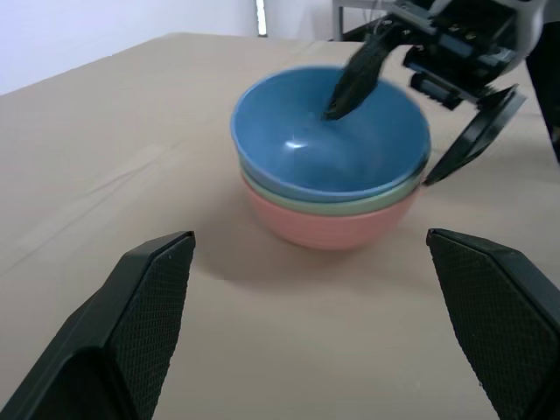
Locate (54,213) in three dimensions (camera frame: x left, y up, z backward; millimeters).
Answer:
(208, -2, -315)

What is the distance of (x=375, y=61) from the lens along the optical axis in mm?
218

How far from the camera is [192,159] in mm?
373

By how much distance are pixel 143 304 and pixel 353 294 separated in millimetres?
177

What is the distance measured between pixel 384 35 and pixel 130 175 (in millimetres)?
272

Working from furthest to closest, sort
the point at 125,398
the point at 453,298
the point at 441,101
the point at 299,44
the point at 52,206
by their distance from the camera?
the point at 299,44 > the point at 52,206 > the point at 441,101 > the point at 453,298 > the point at 125,398

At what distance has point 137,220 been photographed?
30.0 centimetres

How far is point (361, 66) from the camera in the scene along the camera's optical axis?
0.220 m

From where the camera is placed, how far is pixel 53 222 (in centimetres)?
30.4

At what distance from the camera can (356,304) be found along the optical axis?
21.8cm

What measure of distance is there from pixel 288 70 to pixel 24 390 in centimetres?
25.1

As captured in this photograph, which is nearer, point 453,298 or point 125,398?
point 125,398

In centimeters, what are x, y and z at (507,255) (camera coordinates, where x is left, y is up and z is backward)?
(-4.9, -0.9, -7.3)

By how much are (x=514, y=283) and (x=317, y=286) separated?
0.169m

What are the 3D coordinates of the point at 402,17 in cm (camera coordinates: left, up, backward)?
(-7.1, 11.2, -19.8)

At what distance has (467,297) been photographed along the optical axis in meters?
0.082

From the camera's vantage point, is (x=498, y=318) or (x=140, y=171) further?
(x=140, y=171)

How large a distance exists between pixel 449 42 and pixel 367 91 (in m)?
0.059

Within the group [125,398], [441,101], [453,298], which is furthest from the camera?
[441,101]

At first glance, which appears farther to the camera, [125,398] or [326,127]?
[326,127]

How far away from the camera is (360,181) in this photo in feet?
0.906

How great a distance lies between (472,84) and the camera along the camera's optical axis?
0.669ft
